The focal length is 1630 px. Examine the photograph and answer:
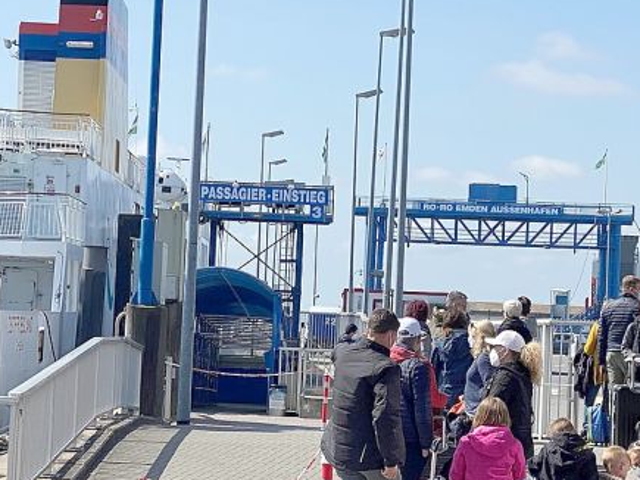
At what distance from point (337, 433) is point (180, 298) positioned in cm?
1736

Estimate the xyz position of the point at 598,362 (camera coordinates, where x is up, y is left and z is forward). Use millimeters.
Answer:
(-1278, -2892, 16899)

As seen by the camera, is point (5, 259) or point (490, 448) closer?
point (490, 448)

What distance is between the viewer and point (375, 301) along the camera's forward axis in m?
57.4

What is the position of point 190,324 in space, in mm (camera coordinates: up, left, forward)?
(-1125, 1721, 21603)

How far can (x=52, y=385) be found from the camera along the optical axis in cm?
1498

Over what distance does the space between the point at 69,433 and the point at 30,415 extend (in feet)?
9.95

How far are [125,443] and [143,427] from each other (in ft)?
6.87

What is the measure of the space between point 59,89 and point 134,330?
14286 mm

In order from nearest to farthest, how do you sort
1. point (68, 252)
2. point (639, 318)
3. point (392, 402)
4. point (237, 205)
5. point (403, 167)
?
point (392, 402)
point (639, 318)
point (68, 252)
point (403, 167)
point (237, 205)

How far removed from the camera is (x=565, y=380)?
2022 centimetres

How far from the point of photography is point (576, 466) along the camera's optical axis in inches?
386

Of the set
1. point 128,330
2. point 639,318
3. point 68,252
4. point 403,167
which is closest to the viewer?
point 639,318

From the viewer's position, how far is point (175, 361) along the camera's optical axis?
75.7 ft

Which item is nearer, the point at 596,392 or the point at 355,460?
the point at 355,460

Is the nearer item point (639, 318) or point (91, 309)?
point (639, 318)

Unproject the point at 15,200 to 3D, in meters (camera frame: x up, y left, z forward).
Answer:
(0.70, 5.48, 29.29)

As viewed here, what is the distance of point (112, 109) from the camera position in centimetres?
3654

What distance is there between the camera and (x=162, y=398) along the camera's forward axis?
2205 cm

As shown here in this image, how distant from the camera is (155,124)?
79.9 ft

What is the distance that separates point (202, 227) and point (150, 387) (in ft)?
91.9

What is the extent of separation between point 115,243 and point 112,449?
18.4 metres

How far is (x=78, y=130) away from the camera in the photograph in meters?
32.0
